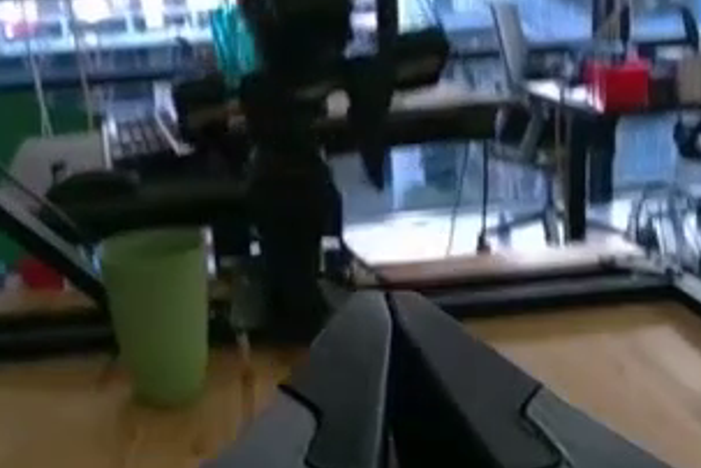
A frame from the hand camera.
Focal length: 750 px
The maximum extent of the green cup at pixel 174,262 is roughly one hundred forty-three millimetres.
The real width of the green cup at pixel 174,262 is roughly seventy millimetres.
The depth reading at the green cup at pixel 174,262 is five hundred sixty millimetres.
